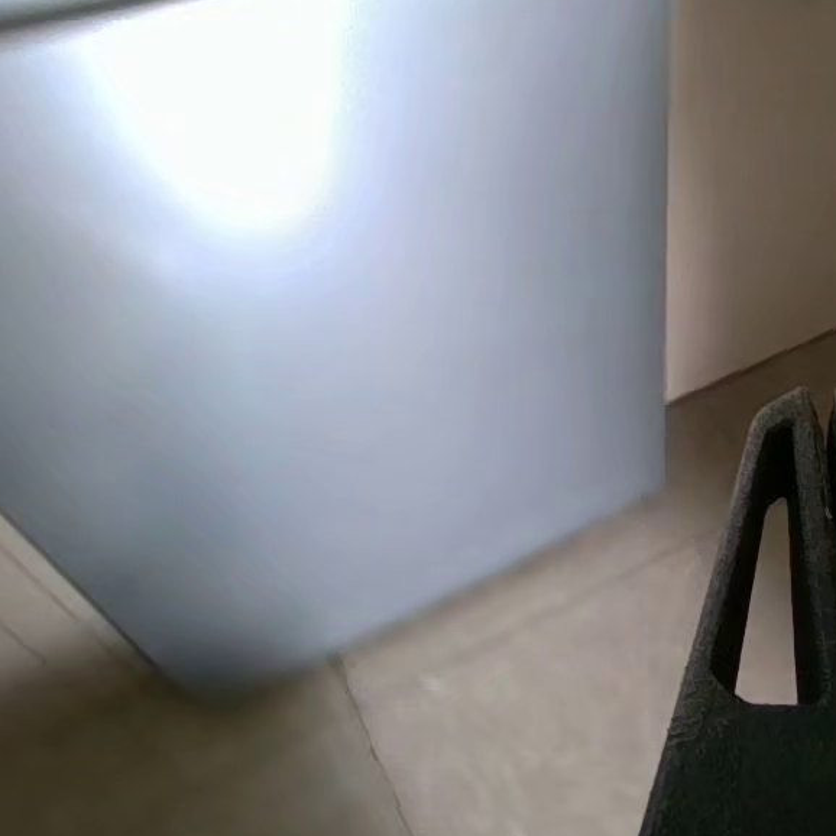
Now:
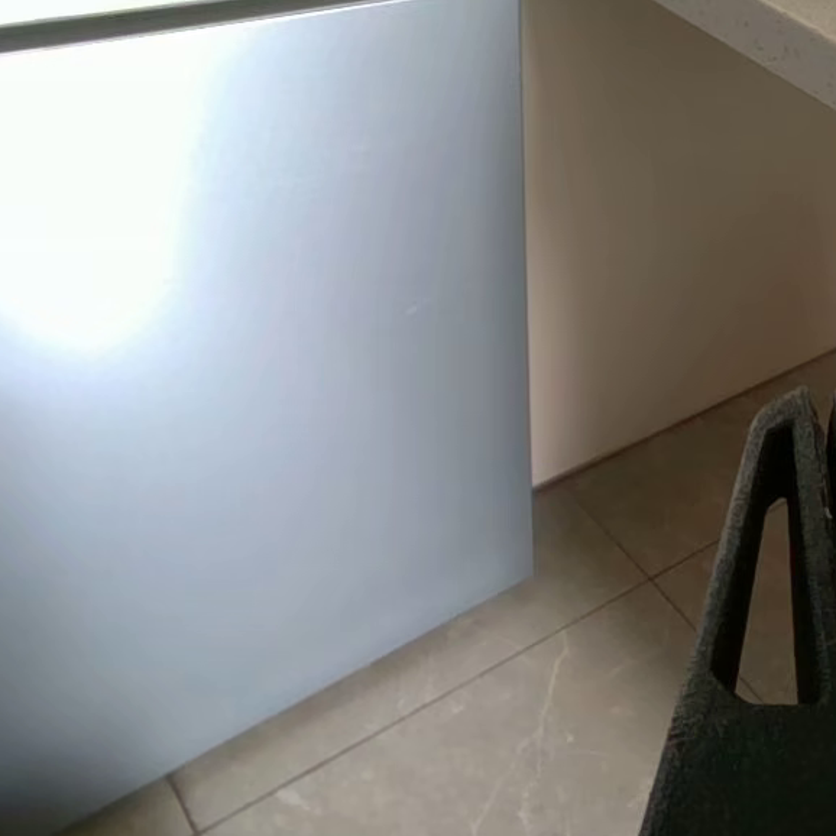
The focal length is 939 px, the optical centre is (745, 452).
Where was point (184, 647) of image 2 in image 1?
[343, 546]
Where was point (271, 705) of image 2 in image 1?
[419, 598]
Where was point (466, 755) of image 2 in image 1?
[594, 658]
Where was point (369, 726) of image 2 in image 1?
[506, 623]
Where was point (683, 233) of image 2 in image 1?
[827, 152]
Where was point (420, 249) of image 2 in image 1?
[562, 180]
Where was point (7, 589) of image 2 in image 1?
[193, 493]
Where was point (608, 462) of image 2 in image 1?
[740, 376]
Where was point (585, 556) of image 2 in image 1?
[713, 471]
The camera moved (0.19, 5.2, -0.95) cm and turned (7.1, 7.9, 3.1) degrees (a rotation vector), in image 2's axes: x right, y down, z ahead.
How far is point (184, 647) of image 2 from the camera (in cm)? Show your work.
Match in image 1: (343, 546)
Lens distortion: small
With the camera's turn undone = (343, 546) rotated by (-7.1, -7.9, -3.1) degrees = (177, 705)
Shift in y = 705 − 647 = 58 px
Pixels from centre = 705 − 452 = 253 px
Depth = (focal length × move down − pixels from centre × move ahead) ÷ shift = (939 × 5.2 − 253 × (-0.95)) ÷ 58 = (4882.8 − (-240.35)) ÷ 58 = 5123.15 ÷ 58 = 88.3 cm
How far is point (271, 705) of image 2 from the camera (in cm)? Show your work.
Match in image 1: (419, 598)
Lens distortion: small
With the camera's turn undone = (419, 598) rotated by (-7.1, -7.9, -3.1) degrees = (266, 756)
Shift in y = 756 − 705 = 51 px
Pixels from centre = 756 − 452 = 304 px
Depth = (focal length × move down − pixels from centre × move ahead) ÷ shift = (939 × 5.2 − 304 × (-0.95)) ÷ 51 = (4882.8 − (-288.8)) ÷ 51 = 5171.6 ÷ 51 = 101.4 cm
